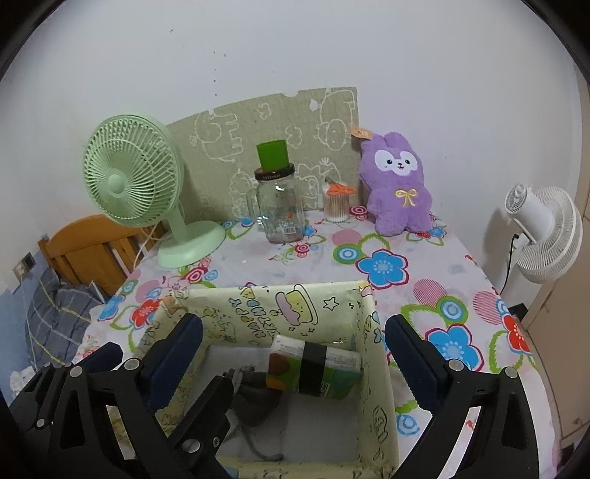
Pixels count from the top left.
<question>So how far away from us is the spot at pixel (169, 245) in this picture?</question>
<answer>46.9 centimeters</answer>
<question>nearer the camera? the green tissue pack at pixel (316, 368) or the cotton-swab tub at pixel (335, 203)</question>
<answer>The green tissue pack</answer>
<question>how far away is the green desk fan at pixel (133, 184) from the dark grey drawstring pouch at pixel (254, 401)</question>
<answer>34.5 centimeters</answer>
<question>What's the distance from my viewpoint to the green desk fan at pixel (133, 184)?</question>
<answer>28.3 centimeters</answer>
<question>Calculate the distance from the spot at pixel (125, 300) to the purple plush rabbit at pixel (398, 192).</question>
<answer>56.5 centimeters</answer>
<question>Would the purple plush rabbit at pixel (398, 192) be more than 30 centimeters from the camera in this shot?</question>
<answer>Yes</answer>
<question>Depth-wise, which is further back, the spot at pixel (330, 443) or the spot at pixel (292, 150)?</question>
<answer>The spot at pixel (292, 150)</answer>
